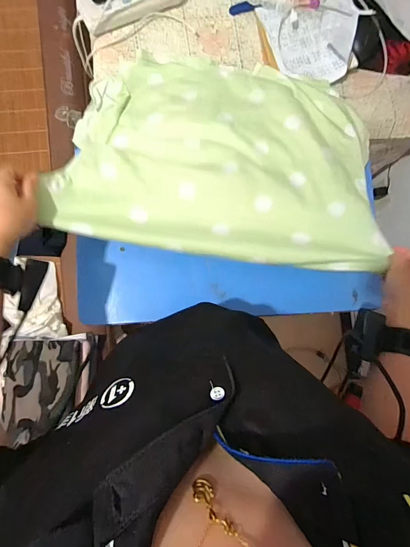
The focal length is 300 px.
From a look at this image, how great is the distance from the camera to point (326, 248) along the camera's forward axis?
1.686 feet

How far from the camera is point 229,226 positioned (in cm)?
51.6

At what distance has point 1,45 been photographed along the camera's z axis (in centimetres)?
95.2

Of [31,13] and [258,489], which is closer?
[258,489]

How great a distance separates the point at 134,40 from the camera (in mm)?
635

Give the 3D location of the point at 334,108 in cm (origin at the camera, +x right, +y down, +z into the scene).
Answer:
(26.1, -33.0, 61.0)

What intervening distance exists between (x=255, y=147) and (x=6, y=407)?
848mm

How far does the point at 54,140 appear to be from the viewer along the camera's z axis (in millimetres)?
934

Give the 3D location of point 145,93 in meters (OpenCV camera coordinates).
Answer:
(-0.116, -0.352, 0.595)

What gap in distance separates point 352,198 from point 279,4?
47.2cm

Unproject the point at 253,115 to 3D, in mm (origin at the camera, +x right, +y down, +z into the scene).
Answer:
(92, -301, 581)

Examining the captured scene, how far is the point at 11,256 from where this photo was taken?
37.9cm

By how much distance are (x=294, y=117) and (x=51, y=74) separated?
2.644 feet

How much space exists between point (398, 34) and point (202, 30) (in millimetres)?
457

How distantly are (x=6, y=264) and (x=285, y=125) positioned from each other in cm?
52.7

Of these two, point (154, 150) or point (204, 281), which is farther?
point (204, 281)

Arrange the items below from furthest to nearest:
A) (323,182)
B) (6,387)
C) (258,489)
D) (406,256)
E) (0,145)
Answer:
(0,145) > (6,387) > (323,182) > (406,256) > (258,489)

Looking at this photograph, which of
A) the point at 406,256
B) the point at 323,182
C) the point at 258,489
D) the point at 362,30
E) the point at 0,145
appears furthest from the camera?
the point at 0,145

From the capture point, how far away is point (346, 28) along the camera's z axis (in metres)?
0.658

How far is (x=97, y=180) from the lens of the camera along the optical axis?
1.589ft

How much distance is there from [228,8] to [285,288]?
0.617 meters

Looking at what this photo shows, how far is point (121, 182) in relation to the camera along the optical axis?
1.624 ft
